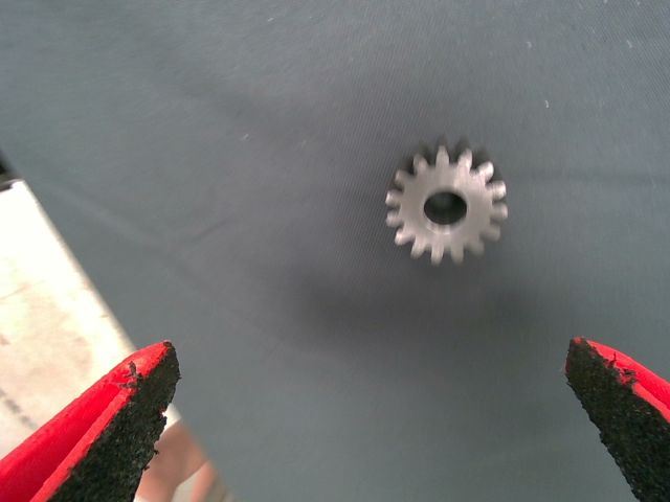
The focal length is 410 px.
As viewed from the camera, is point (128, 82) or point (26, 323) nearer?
point (128, 82)

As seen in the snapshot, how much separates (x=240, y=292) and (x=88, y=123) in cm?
10.5

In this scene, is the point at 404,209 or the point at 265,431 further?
the point at 265,431

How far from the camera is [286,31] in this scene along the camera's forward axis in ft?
0.48

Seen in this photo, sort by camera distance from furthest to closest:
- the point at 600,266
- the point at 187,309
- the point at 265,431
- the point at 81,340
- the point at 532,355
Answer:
the point at 81,340 > the point at 265,431 > the point at 187,309 > the point at 532,355 > the point at 600,266

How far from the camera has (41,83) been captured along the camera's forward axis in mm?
178

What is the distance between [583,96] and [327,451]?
0.751 feet

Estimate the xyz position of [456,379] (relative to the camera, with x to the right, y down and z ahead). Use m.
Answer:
(0.060, 0.061, 0.203)

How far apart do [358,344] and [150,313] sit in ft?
0.40

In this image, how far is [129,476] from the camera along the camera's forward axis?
0.244ft

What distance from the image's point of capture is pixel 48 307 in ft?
5.19

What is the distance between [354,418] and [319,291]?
3.40 inches

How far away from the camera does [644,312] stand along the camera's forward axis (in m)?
0.17

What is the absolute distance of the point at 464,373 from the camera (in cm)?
20.1

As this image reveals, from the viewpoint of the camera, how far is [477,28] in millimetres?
134

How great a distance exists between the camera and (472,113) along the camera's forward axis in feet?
0.48

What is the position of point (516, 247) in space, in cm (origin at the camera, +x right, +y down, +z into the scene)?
(7.4, -0.5, 16.6)

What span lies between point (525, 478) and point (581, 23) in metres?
0.22

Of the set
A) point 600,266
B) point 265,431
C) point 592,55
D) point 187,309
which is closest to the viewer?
point 592,55

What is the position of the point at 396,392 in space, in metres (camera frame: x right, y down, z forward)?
(0.031, 0.072, 0.217)

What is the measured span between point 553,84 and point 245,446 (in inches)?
10.36

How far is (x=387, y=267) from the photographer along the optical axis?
18.4 cm

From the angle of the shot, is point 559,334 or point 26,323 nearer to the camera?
point 559,334
